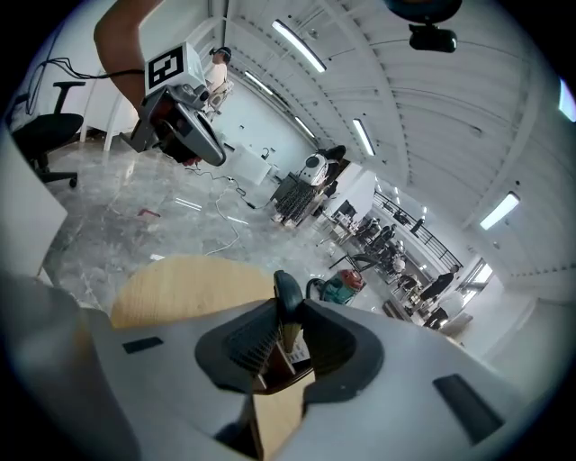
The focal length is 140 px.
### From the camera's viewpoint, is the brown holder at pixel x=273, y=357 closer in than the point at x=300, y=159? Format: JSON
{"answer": true}

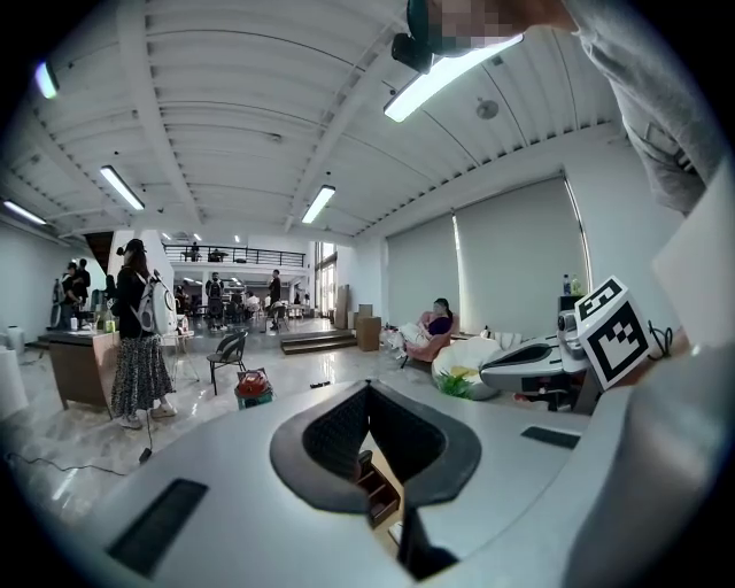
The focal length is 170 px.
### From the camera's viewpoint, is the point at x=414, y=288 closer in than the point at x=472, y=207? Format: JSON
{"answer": false}

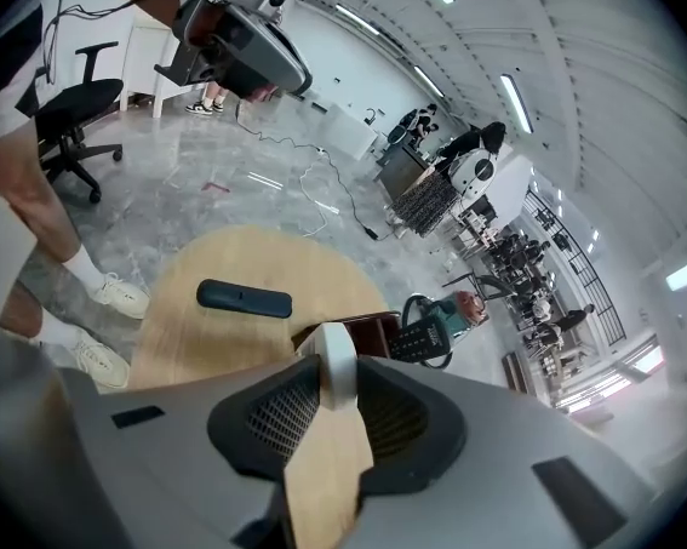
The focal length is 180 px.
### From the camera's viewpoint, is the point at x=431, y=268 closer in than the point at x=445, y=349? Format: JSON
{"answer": false}

